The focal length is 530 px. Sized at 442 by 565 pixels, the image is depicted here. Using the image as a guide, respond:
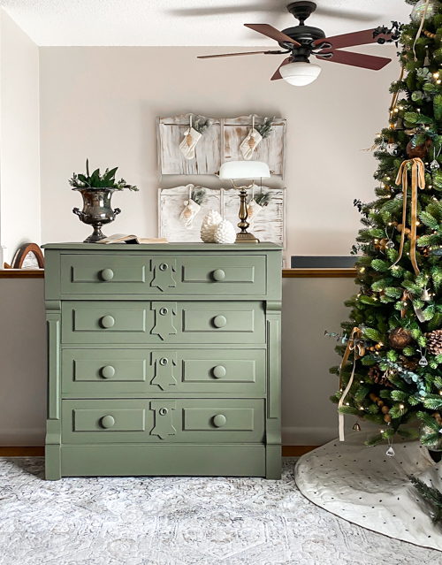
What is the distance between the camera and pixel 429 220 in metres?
1.80

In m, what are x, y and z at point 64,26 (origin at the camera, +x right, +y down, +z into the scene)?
(-1.25, -2.05, 4.21)

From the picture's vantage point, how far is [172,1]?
369 centimetres

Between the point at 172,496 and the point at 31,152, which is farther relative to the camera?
the point at 31,152

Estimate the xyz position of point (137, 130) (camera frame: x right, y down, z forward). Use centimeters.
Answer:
(-76, -139, 479)

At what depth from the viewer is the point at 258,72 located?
188 inches

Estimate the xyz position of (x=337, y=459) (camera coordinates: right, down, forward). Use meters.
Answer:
(0.53, 0.80, 2.38)

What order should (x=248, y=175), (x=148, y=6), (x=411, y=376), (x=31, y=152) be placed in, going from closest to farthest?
(x=411, y=376) → (x=248, y=175) → (x=148, y=6) → (x=31, y=152)

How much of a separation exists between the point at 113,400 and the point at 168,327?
398mm

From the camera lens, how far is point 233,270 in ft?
7.35

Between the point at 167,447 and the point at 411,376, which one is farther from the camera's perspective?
the point at 167,447

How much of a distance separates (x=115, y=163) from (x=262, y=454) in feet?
10.9

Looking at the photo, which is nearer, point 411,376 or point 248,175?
point 411,376

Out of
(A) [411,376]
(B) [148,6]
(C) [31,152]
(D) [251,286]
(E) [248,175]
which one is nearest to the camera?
(A) [411,376]

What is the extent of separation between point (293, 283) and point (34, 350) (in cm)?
138

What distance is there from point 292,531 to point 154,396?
0.79m

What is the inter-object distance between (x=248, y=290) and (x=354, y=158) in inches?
121

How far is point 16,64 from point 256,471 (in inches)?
140

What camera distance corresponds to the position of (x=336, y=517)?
1943 millimetres

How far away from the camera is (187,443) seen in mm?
2287

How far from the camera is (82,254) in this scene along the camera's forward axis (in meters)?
2.22

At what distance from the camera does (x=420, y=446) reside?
7.48ft

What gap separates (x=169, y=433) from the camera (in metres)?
2.28
